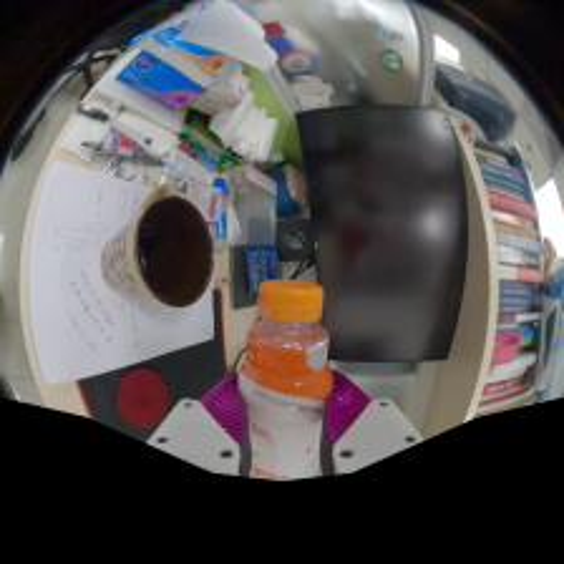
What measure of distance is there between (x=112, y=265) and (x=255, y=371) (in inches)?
5.80

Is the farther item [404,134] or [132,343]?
[404,134]

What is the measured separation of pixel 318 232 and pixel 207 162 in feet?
0.803

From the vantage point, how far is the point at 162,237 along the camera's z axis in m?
0.203

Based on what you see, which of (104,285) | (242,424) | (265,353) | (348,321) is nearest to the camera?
(242,424)

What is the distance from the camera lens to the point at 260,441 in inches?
4.26

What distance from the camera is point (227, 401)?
9.9 centimetres

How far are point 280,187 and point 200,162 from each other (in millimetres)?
217

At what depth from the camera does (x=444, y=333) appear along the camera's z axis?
0.381m

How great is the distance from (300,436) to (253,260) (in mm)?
378

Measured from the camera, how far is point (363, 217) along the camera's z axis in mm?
378

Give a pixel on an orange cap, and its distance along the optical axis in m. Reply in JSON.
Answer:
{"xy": [290, 303], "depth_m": 0.100}

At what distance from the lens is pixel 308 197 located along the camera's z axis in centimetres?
40.4

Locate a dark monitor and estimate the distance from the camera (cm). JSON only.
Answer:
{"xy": [386, 222], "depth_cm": 36.5}

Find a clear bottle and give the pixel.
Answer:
[285, 416]

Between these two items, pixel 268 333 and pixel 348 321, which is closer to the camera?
pixel 268 333

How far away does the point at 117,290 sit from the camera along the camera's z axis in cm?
18.3

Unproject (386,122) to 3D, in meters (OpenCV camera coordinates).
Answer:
(0.193, -0.296, 0.293)

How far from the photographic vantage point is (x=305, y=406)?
9.9 centimetres

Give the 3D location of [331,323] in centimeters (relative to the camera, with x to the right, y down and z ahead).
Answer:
(10.4, 9.4, 46.9)

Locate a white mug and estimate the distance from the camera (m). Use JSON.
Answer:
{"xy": [167, 253], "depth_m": 0.209}
